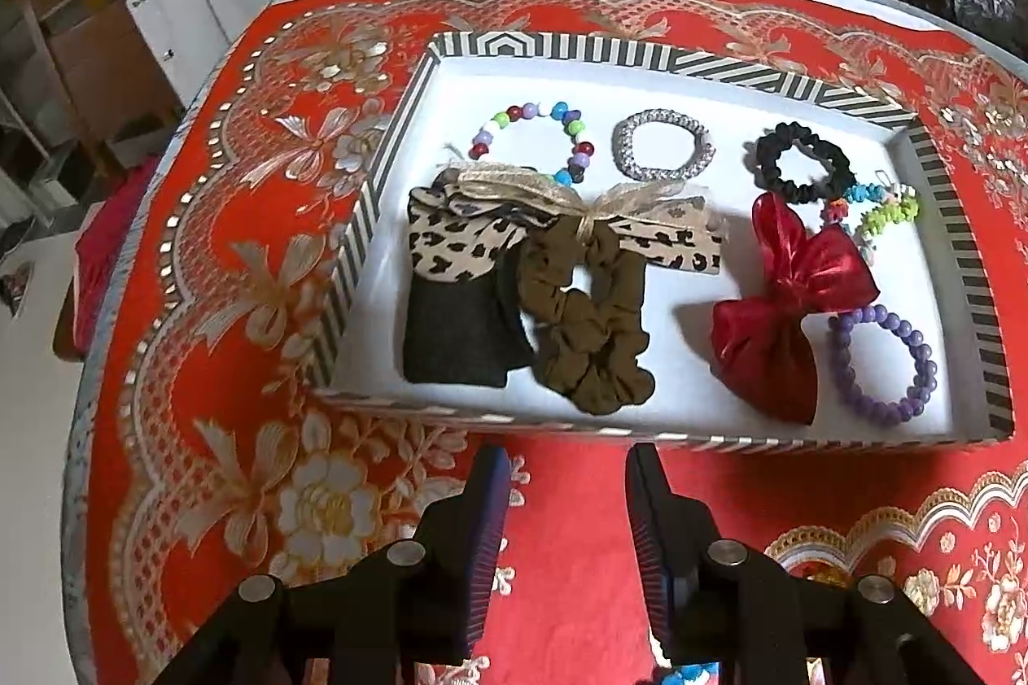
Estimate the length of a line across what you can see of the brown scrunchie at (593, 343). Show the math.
True size ≈ 8.2 cm
Edge pixels: (577, 217), (592, 414)
Size in pixels = √((592 − 577)² + (414 − 217)²) = 198 px
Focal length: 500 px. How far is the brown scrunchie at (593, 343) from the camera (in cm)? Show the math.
Depth = focal length × true size / size in pixels = 500 × 8.2 / 198 = 20.7 cm
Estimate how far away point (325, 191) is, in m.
0.255
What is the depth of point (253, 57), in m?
0.314
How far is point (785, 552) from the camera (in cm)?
18.9
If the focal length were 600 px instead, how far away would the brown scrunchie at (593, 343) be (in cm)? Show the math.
Depth = focal length × true size / size in pixels = 600 × 8.2 / 198 = 24.8 cm
